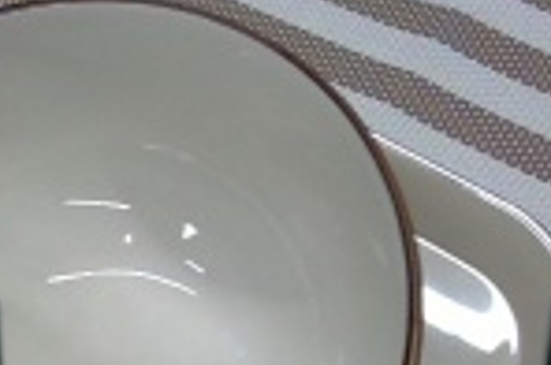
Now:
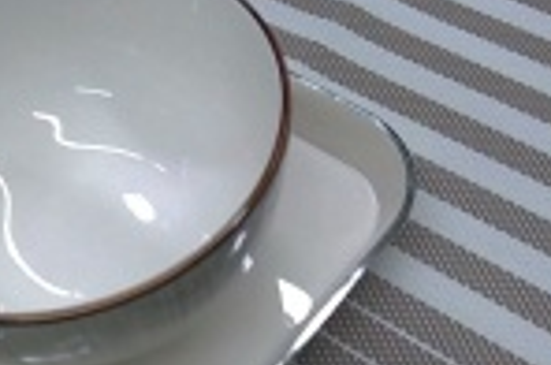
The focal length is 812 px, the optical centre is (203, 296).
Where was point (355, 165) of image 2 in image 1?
[472, 261]
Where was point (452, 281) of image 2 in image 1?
out of view
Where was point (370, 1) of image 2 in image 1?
[481, 4]
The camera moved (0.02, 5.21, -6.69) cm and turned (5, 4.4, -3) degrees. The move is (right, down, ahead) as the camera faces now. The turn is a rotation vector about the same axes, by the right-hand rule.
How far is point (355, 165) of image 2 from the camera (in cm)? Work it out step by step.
Same point in image 1: (472, 261)
Lens distortion: small
Corrected for the turn = (472, 261) rotated by (-5, -4.4, 3) degrees = (404, 344)
Shift in y = 344 - 165 = 179 px
Pixels from centre = 344 - 296 = 48 px
Depth = (focal length × move down - pixels from centre × move ahead) / shift = (812 × 5.21 - 48 × (-6.69)) / 179 = (4230.52 - (-321.12)) / 179 = 4551.64 / 179 = 25.4 cm
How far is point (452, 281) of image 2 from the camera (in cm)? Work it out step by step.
Same point in image 1: out of view, so can't triangulate
Depth by eye ≈ 23.6 cm
